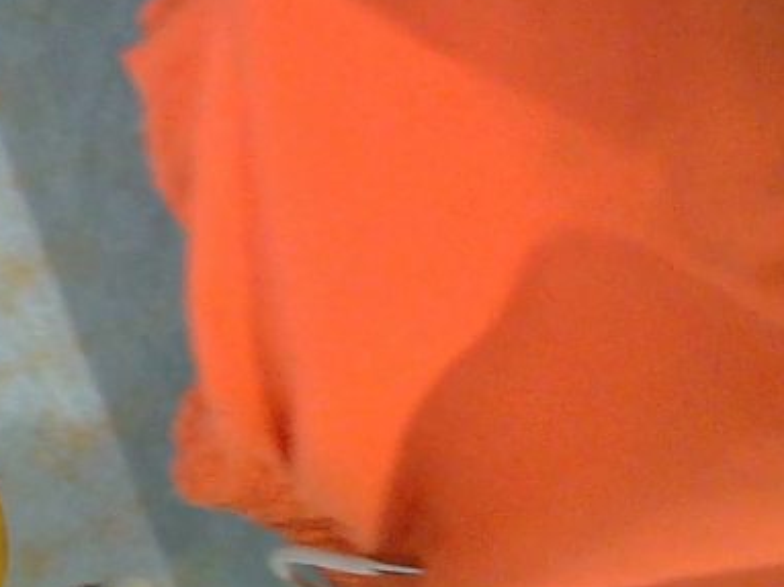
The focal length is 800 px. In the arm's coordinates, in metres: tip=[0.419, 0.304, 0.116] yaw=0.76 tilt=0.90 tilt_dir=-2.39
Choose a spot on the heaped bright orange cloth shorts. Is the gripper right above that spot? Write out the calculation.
Heaped bright orange cloth shorts: at (606, 211)
Where the gripper would land: (755, 298)
Offset right in the picture ≈ -0.028 m
Offset up in the picture ≈ 0.008 m
Picture right, in the arm's axes = (cos(yaw), sin(yaw)) = (cos(0.76), sin(0.76)) = (0.725, 0.689)
Picture up, in the arm's axes = (-sin(yaw), cos(yaw)) = (-0.689, 0.725)
Move = offset right × picture right + offset up × picture up = -0.028 × (0.725, 0.689) + 0.008 × (-0.689, 0.725) = (-0.026, -0.013) m
New position = tip + move = (0.419, 0.304) + (-0.026, -0.013) = (0.393, 0.291) m
Distance to move = √((-0.026)² + (-0.013)²) = 0.029 m
Lined up (within 0.02 m)? 0.029 ≥ 0.02, so no
